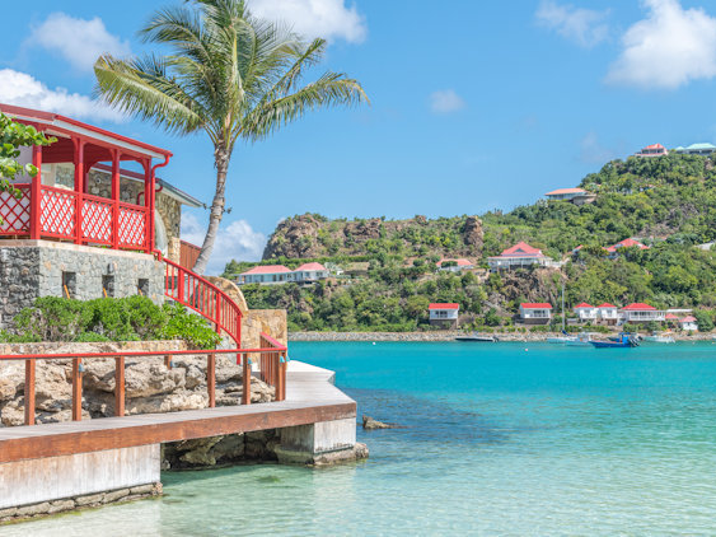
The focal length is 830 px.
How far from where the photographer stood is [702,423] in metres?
23.8

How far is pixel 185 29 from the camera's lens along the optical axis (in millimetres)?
23721

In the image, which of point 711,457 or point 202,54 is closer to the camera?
point 711,457

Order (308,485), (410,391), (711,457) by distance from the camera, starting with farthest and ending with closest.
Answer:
1. (410,391)
2. (711,457)
3. (308,485)

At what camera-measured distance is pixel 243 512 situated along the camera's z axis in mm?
11312

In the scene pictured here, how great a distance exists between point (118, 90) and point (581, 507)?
1644 centimetres

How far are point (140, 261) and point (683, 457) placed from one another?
12.2 m

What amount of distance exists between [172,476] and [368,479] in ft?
10.3

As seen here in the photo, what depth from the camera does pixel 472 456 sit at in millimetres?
16304

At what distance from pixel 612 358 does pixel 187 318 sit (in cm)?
6707

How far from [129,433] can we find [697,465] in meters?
11.0

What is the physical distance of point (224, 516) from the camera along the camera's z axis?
437 inches

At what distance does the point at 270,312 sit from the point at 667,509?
12426 millimetres

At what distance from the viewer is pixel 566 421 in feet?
76.7

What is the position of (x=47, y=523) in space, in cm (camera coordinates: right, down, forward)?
(-359, 295, 959)

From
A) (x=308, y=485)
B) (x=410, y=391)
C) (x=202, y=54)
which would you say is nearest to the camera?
(x=308, y=485)

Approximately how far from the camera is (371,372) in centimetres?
5039

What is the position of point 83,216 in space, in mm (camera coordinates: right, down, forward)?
(-5604, -1050, 16928)

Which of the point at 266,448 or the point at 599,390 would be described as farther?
the point at 599,390

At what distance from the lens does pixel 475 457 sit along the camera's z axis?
16.1 m

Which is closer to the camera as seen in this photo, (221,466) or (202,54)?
(221,466)

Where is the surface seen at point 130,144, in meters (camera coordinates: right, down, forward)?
(-5.04, -2.74, 18.37)

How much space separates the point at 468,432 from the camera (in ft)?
66.6
